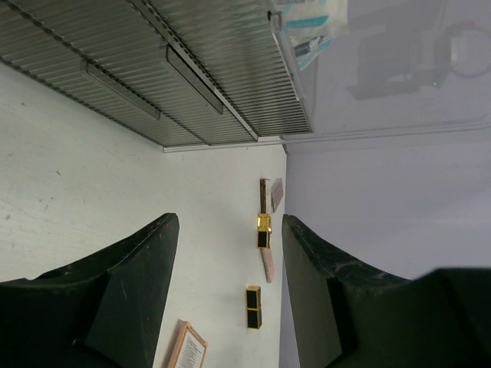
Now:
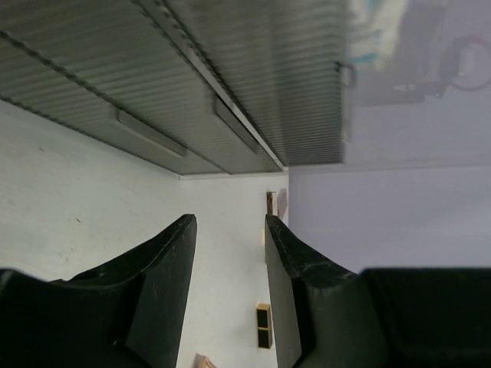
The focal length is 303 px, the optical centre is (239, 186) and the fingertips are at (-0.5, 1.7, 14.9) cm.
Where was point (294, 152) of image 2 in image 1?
[265, 121]
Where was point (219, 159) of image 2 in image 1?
[196, 127]
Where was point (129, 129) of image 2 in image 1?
[101, 85]
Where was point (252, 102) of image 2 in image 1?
[205, 54]
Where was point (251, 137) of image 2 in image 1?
[214, 97]
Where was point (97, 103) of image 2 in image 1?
[67, 55]
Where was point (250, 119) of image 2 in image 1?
[209, 75]
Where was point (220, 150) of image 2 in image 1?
[192, 115]
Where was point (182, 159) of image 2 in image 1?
[161, 126]
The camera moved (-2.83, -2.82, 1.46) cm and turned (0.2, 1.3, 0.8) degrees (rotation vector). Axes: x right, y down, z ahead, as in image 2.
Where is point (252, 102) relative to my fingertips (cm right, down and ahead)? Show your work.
In image 1: (205, 54)
Lens distortion: small
Corrected for the turn = (205, 54) rotated by (-0.2, -1.3, -0.8) degrees = (196, 55)
Shift in x = 196 - 252 = -56 px
Pixels from centre = 196 - 239 = -43 px
Depth = (focal length × move right - pixels from centre × move ahead) / shift = (303 × (-2.83) - (-43) × 1.46) / (-56) = (-857.49 - (-62.78)) / (-56) = -794.71 / (-56) = 14.2 cm
Right of the camera = (x - centre x) × depth / focal length = (252 - 239) × 14.2 / 303 = 0.6 cm
Down from the camera = (y - centre y) × depth / focal length = (102 - 186) × 14.2 / 303 = -3.9 cm
Offset = (right, down, depth) - fingertips = (0.6, -3.9, 14.2) - (-0.5, 1.7, 14.9) = (1.1, -5.6, -0.7) cm
Would the fingertips close on that exact spot? no
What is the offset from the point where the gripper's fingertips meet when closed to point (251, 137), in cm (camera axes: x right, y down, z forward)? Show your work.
In image 1: (214, 97)
Lens distortion: small
Corrected for the turn = (214, 97) rotated by (-0.2, -1.3, -0.8) degrees = (206, 98)
Shift in x = 206 - 251 = -45 px
Pixels from centre = 206 - 239 = -33 px
Depth = (focal length × move right - pixels from centre × move ahead) / shift = (303 × (-2.83) - (-33) × 1.46) / (-45) = (-857.49 - (-48.18)) / (-45) = -809.31 / (-45) = 18.0 cm
Right of the camera = (x - centre x) × depth / focal length = (251 - 239) × 18.0 / 303 = 0.7 cm
Down from the camera = (y - centre y) × depth / focal length = (137 - 186) × 18.0 / 303 = -2.9 cm
Offset = (right, down, depth) - fingertips = (0.7, -2.9, 18.0) - (-0.5, 1.7, 14.9) = (1.2, -4.6, 3.1) cm
Would the fingertips close on that exact spot? no
